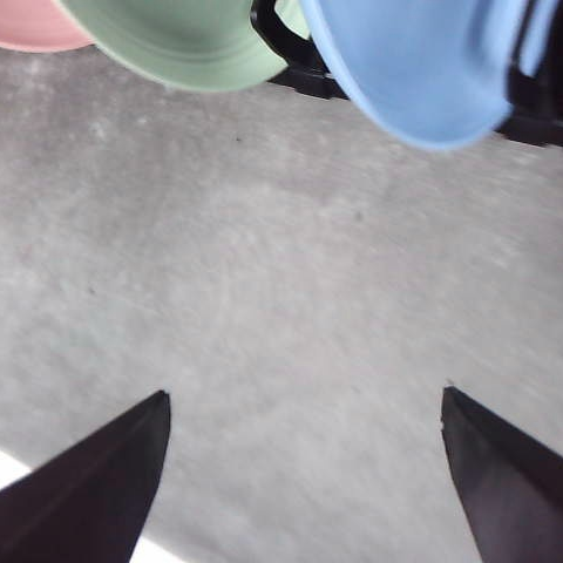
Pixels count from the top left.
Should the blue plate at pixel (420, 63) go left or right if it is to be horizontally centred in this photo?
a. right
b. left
b.
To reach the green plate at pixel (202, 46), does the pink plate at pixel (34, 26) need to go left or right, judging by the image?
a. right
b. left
a.
